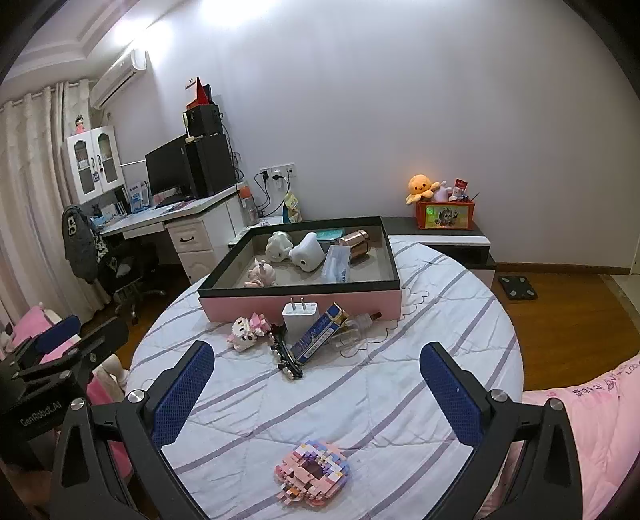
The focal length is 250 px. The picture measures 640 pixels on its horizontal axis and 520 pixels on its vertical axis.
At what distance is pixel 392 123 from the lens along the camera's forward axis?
1.167 metres

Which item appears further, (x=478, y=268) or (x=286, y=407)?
(x=478, y=268)

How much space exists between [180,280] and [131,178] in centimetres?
117.8

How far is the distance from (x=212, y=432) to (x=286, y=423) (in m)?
0.078

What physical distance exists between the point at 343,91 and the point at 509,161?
3.592 feet

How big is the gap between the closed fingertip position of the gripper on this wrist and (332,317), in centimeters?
13.6

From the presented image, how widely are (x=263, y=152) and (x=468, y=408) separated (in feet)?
5.447

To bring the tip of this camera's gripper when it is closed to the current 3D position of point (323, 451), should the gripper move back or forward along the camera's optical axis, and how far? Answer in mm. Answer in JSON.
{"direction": "forward", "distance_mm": 28}

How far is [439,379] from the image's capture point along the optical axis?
0.277ft

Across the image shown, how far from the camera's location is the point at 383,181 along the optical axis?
1.366 metres

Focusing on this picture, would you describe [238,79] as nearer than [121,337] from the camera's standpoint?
No

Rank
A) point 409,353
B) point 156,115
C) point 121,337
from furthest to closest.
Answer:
1. point 156,115
2. point 409,353
3. point 121,337

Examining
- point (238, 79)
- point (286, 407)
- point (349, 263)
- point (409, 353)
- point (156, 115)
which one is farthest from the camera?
point (156, 115)

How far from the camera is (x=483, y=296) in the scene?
0.979 ft

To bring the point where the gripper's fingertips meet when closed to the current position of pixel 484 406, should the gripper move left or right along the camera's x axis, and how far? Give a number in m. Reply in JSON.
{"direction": "right", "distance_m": 0.053}

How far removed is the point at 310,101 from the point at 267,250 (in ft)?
4.016

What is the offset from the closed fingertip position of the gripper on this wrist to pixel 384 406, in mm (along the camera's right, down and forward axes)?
(64, 88, 72)

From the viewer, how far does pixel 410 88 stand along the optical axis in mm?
1018

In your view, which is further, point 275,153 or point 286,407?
point 275,153

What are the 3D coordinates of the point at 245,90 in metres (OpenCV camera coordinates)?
(-0.445, -1.184, 1.219)

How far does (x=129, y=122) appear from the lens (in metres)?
1.474

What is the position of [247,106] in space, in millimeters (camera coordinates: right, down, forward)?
(-433, -1083, 1282)

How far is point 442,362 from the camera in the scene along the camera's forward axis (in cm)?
8.5

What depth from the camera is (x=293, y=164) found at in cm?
144.5

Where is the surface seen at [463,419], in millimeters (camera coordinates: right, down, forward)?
(51, 49, 62)

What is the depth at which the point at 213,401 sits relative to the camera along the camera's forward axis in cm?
22.8

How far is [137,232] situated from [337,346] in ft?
5.486
